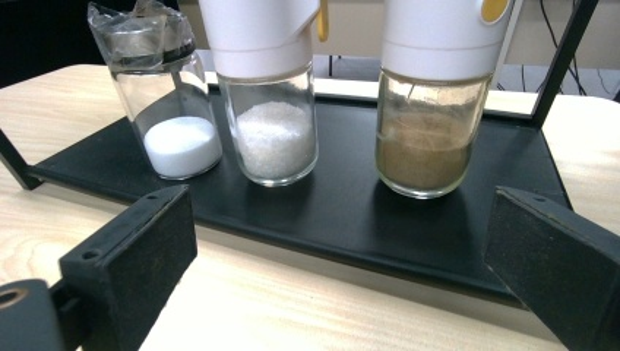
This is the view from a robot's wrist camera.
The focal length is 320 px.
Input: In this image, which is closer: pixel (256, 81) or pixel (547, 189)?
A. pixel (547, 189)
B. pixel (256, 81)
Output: B
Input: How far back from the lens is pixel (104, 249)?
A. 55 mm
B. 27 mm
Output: A
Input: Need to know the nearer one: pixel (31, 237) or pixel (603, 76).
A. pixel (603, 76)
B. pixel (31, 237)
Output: B
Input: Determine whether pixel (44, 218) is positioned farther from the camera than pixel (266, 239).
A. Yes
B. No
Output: A
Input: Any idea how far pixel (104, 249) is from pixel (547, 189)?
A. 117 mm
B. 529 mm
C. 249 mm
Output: C
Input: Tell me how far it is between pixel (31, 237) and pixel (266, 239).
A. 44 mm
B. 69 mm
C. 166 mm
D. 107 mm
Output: C
